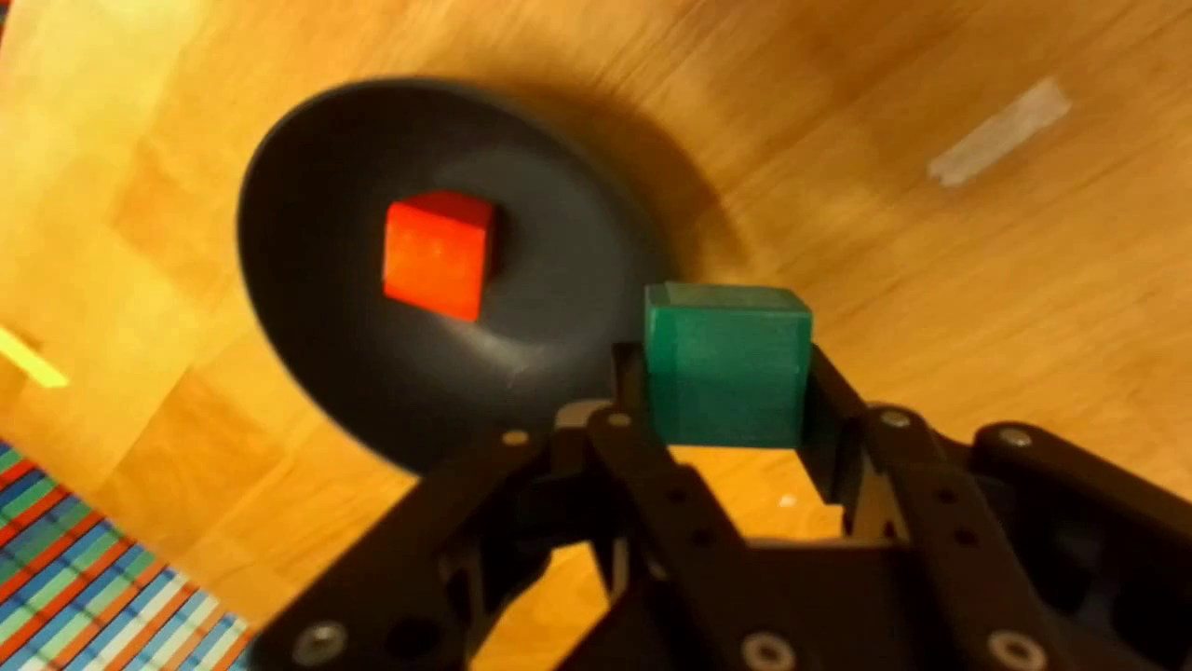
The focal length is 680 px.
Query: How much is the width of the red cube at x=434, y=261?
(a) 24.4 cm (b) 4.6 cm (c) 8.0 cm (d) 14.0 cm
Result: b
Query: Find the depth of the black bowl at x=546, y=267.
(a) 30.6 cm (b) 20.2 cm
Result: a
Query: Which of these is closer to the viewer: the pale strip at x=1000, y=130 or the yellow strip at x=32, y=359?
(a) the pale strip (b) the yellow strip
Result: a
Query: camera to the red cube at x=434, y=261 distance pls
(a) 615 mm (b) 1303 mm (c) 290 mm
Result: c
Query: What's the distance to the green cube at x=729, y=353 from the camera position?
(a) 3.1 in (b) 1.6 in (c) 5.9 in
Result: c
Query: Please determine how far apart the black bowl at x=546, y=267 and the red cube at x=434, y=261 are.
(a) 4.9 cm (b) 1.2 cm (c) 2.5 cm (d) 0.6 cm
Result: a
